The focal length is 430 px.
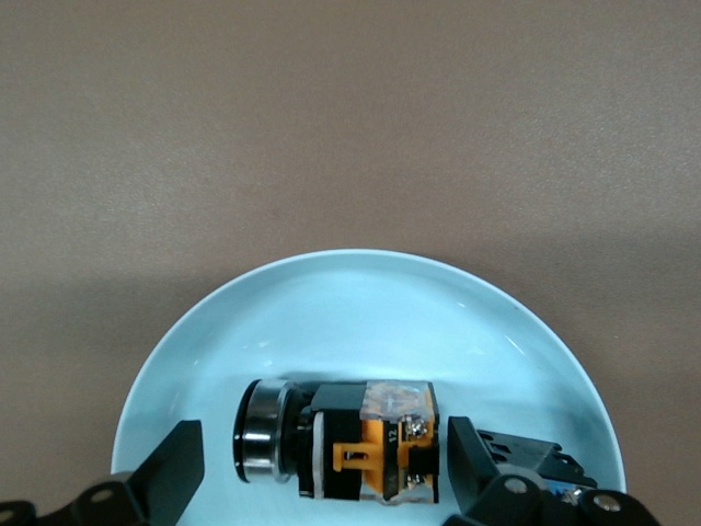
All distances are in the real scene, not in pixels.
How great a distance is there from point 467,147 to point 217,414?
0.469 ft

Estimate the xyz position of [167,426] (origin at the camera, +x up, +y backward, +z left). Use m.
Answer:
(-0.064, -0.169, 0.075)

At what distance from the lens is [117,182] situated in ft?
0.559

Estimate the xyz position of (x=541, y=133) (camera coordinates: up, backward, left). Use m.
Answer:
(0.050, -0.156, -0.069)

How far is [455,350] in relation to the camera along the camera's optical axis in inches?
6.31

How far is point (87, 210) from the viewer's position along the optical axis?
17.2 cm

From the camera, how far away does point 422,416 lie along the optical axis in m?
0.134

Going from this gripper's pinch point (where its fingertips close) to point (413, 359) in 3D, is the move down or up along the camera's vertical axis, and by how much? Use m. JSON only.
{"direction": "up", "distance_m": 0.027}

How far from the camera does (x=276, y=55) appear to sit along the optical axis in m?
0.161

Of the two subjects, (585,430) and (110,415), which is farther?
(110,415)

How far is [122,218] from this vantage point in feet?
0.563

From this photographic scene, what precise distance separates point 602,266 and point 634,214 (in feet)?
0.073

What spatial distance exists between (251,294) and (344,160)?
0.062 m

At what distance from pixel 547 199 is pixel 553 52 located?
53mm

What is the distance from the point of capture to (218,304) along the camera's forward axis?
15.5 cm

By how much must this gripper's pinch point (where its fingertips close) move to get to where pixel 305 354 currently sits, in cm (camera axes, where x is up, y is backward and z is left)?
(2.8, -0.2, 0.9)

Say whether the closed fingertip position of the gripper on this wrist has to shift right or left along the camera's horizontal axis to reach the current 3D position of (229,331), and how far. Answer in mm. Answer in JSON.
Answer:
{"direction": "left", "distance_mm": 38}

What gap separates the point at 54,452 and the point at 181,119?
152 millimetres

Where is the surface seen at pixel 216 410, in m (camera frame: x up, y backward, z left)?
(-0.057, -0.170, 0.055)

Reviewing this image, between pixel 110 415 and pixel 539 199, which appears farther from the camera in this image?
pixel 110 415

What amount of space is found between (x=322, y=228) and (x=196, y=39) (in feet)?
0.289

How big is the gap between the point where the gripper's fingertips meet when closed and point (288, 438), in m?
0.027

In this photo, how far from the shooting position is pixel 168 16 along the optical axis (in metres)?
0.164

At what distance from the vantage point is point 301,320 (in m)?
0.165

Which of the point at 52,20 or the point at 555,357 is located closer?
the point at 555,357
